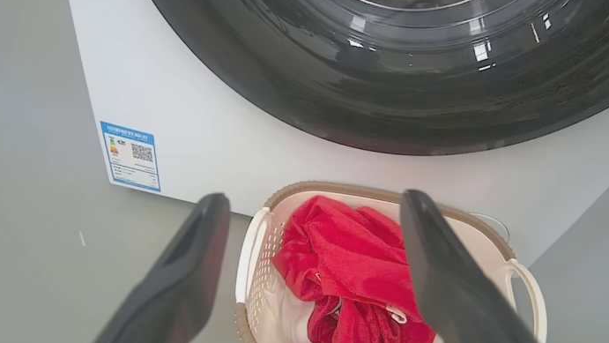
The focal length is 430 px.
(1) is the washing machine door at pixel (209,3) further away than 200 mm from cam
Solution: Yes
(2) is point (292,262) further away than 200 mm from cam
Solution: Yes
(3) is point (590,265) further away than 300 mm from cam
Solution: Yes
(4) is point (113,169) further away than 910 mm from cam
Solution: No
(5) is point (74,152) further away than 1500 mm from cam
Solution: No
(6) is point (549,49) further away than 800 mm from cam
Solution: No
